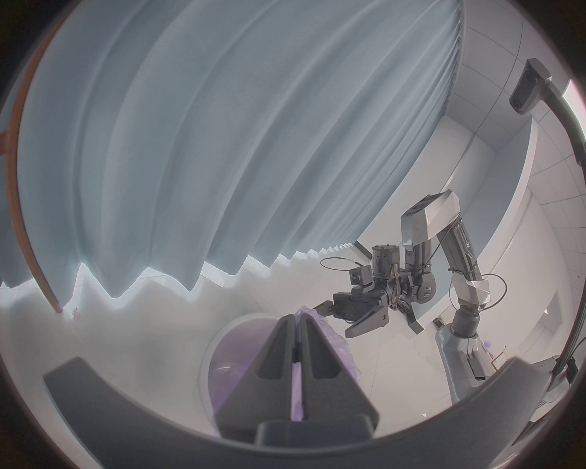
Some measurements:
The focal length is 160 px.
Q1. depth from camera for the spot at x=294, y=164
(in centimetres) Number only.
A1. 39.4

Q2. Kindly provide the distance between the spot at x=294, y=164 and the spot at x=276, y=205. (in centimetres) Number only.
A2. 12.4

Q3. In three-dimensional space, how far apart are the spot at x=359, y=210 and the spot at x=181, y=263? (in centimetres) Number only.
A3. 127.8

